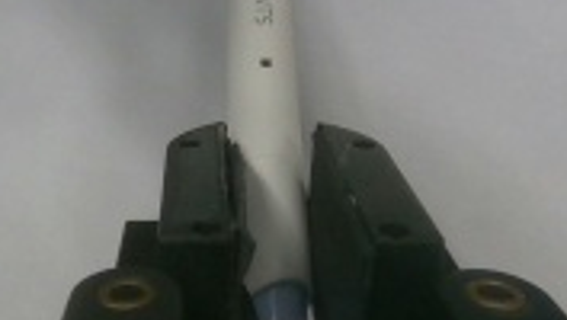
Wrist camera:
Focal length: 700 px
Q1. In this picture, how far from the camera is the surface at (437, 193)? No need to be exact. Tell me briefly.
A1. 18 centimetres, roughly.

Q2. In this picture, how far from the camera is the surface at (203, 43)? No need to be exact. Tell me briefly.
A2. 19 centimetres, roughly.

Q3. In this picture, how far from the camera is the surface at (225, 142)? No need to be exact. Tell me briefly.
A3. 9 centimetres, roughly.

